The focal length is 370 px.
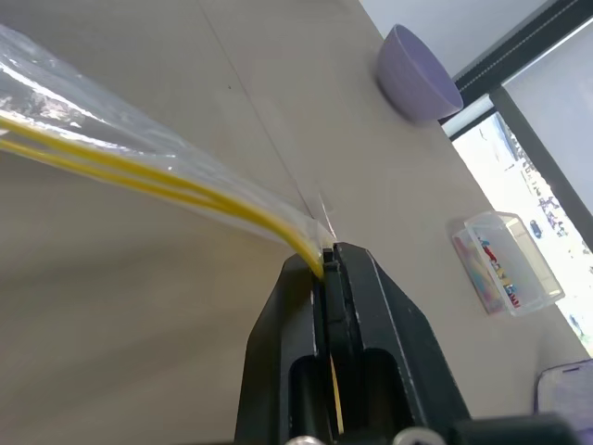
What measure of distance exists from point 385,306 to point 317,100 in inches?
11.15

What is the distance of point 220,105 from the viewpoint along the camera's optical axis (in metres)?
0.23

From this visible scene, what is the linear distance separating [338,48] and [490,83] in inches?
23.08

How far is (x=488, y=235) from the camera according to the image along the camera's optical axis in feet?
1.28

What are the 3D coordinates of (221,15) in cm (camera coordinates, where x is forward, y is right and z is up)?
(27.5, -5.5, 15.6)

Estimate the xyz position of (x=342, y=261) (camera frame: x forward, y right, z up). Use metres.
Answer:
(0.078, 0.010, -0.009)

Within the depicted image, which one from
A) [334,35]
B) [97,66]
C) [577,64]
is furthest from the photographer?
[577,64]

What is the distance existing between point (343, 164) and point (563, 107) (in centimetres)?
77.0

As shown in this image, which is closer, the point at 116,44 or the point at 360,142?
the point at 116,44

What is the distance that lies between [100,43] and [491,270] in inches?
15.09

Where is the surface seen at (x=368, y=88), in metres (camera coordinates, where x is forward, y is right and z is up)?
(0.426, 0.086, 0.155)

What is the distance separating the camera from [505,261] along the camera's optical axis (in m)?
0.38

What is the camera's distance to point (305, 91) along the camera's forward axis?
314mm

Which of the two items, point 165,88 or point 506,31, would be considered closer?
point 165,88

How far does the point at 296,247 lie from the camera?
7.7 centimetres

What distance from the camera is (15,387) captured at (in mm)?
105

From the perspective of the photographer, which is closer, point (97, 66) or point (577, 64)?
point (97, 66)

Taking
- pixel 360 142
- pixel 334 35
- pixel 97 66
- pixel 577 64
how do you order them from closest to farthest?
1. pixel 97 66
2. pixel 360 142
3. pixel 334 35
4. pixel 577 64

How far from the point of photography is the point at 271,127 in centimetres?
25.7

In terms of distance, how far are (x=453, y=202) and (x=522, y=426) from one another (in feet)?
1.45

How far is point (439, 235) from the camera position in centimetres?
38.3

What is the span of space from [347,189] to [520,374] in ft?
0.88

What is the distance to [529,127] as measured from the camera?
855 mm
